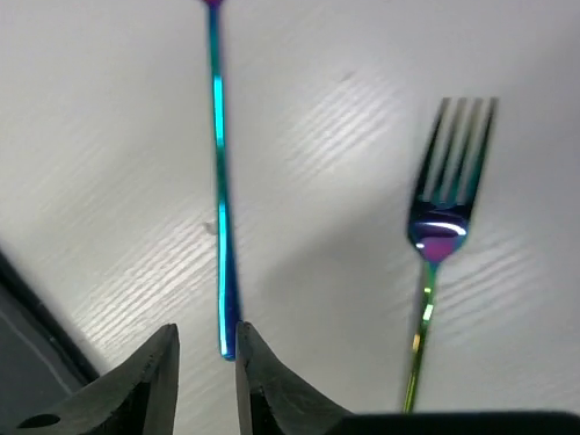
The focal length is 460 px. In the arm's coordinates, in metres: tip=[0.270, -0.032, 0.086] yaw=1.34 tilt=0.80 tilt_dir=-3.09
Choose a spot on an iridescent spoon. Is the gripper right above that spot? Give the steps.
Iridescent spoon: pixel (229, 302)
Spot straight below the gripper: (251, 299)
Error right in the picture ≈ -0.010 m
Error up in the picture ≈ -0.001 m
Picture right, in the arm's axes = (cos(yaw), sin(yaw)) = (cos(1.34), sin(1.34)) = (0.229, 0.973)
Picture up, in the arm's axes = (-sin(yaw), cos(yaw)) = (-0.973, 0.229)
Move = error right · picture right + error up · picture up = -0.010 · (0.229, 0.973) + (-0.001) · (-0.973, 0.229) = (-0.001, -0.010) m
New position = tip + move = (0.270, -0.032) + (-0.001, -0.010) = (0.269, -0.042) m
Length of the move = √((-0.001)² + (-0.010)²) = 0.010 m
Lined up (within 0.02 m)? 0.010 < 0.02, so yes
